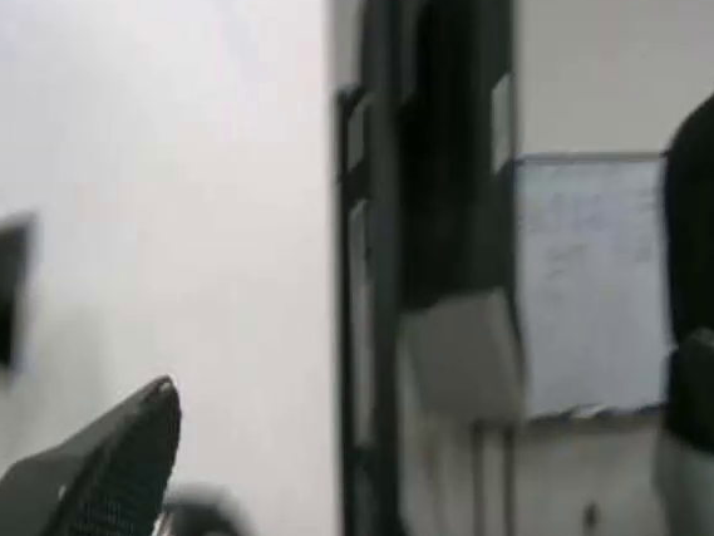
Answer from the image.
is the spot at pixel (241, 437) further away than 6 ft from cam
no

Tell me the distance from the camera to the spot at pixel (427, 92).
3.2 ft

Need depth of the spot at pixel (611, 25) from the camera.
9.2 ft

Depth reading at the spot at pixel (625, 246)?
9.2 ft

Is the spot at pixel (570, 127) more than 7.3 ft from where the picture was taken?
yes

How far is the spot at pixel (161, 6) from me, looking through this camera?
2.5 ft

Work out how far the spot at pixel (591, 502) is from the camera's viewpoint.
9.4 ft

